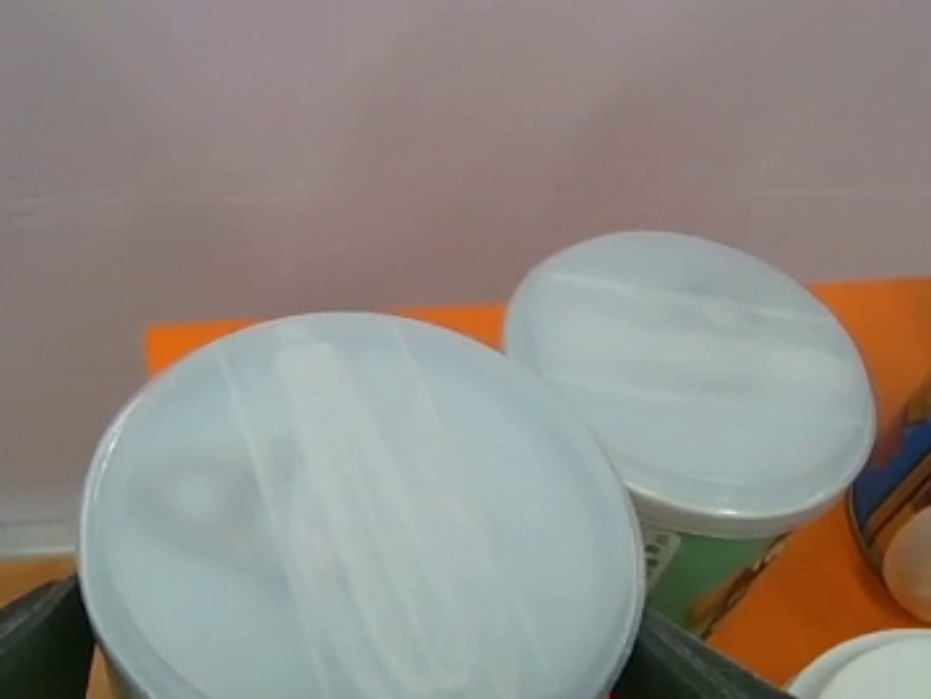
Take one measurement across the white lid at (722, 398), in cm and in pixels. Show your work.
Real span ≈ 6.5 cm
Edge pixels: (594, 241), (817, 513)
Apparent span = sqrt((817 - 594)^2 + (513 - 241)^2) = 352 px
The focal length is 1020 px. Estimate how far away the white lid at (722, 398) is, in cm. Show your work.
Distance from the camera = focal length * real span / apparent span = 1020 * 6.5 / 352 = 18.8 cm
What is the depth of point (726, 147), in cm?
49.5
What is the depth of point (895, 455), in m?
0.24
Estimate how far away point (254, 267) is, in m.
0.51
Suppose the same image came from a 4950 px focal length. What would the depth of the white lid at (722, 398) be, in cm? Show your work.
Distance from the camera = focal length * real span / apparent span = 4950 * 6.5 / 352 = 91.4 cm
